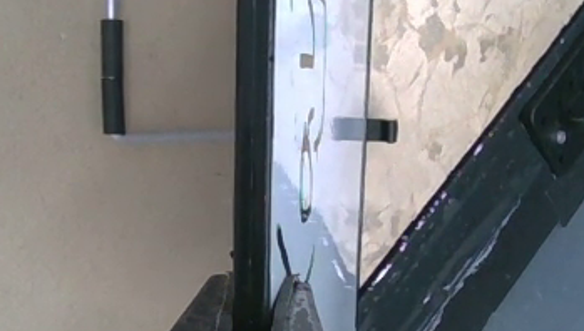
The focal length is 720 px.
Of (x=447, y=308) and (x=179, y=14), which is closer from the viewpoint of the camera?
(x=179, y=14)

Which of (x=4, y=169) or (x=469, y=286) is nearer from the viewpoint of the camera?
(x=4, y=169)

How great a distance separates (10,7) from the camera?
1.016 ft

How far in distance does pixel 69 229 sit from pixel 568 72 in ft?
1.256

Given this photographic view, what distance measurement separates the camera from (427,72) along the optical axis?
46.4 centimetres

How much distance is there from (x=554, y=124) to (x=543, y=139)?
0.017 metres

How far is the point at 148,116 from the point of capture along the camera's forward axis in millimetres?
356

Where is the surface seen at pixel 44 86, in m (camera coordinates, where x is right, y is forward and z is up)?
(-0.111, 0.324, 0.036)

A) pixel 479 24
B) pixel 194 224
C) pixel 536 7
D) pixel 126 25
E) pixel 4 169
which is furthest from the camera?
pixel 536 7

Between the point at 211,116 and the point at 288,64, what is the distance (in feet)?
0.850

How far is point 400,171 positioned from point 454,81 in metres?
0.073

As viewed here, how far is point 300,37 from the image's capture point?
0.130 m

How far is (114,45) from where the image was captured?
340 mm

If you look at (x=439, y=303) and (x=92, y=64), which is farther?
(x=439, y=303)

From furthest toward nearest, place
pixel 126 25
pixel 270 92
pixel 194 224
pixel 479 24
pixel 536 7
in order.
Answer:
1. pixel 536 7
2. pixel 479 24
3. pixel 194 224
4. pixel 126 25
5. pixel 270 92

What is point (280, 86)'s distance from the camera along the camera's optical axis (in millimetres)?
114

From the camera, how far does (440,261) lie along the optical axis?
1.624ft

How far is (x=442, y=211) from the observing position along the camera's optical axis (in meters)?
0.490

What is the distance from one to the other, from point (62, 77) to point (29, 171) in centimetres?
4.5

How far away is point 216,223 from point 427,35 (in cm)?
18.4

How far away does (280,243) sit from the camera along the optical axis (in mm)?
121

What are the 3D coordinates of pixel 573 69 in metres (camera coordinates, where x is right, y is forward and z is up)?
(0.212, 0.540, 0.073)

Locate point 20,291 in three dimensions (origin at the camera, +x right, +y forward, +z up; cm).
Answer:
(-12.6, 33.2, -5.8)
